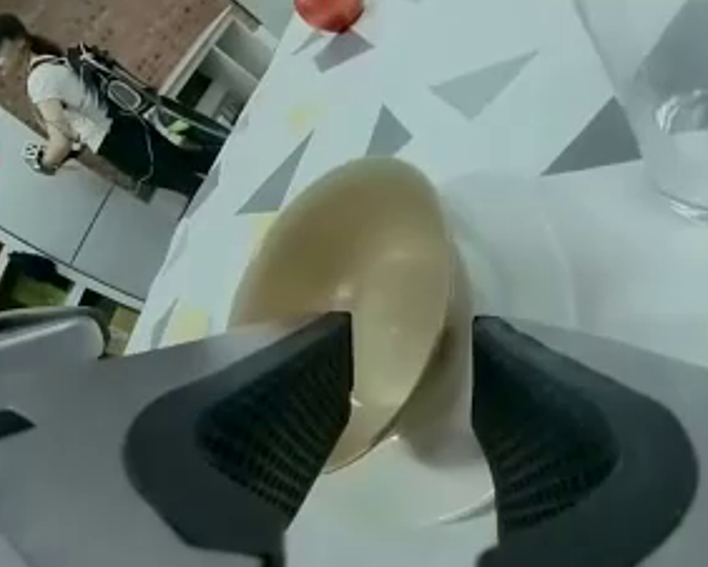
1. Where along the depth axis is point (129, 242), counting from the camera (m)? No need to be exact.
About 2.19 meters.
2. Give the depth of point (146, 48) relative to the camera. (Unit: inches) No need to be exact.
About 100 inches.
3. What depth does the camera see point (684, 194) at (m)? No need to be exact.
About 0.10 meters.
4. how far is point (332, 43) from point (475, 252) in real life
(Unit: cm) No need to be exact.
About 35 centimeters.
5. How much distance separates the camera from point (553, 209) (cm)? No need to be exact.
About 14 centimeters.
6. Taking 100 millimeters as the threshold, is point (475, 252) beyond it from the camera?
Yep.
